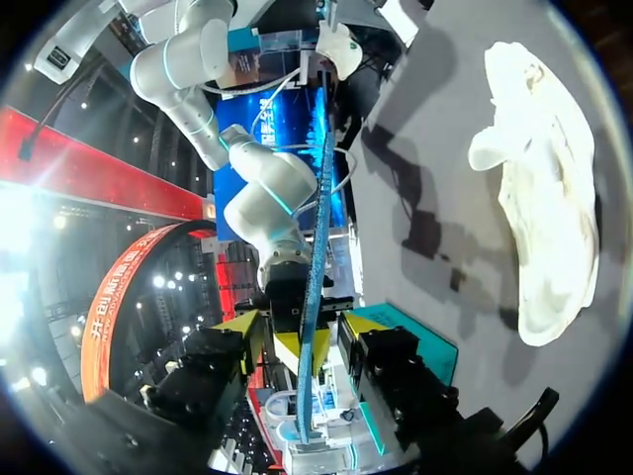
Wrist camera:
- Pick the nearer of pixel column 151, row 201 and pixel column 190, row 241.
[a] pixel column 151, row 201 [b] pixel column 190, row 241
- [a] pixel column 151, row 201
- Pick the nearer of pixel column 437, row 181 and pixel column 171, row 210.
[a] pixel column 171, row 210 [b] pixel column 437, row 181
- [b] pixel column 437, row 181
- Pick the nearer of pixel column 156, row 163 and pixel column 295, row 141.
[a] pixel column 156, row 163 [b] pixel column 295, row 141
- [b] pixel column 295, row 141
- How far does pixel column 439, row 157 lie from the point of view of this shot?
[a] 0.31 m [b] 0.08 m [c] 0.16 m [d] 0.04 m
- [a] 0.31 m
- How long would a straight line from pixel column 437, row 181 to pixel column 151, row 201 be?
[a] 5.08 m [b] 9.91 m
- [a] 5.08 m
